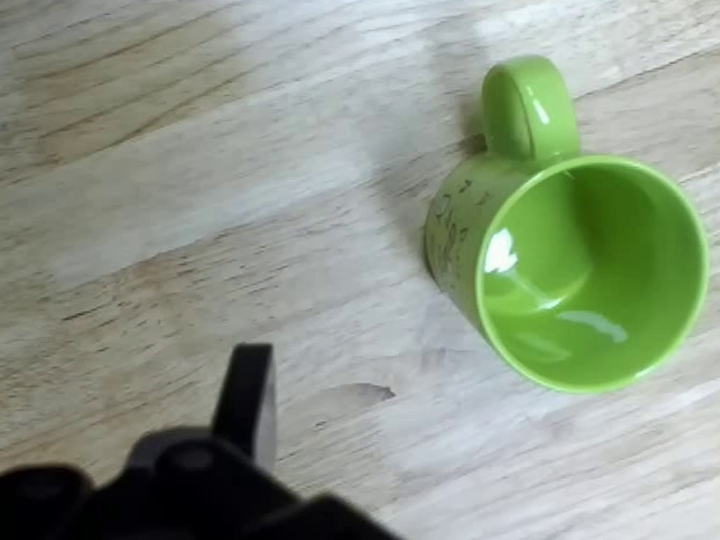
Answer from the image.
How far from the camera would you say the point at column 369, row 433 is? 40.5cm
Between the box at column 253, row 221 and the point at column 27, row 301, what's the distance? box not visible
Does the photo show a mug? yes
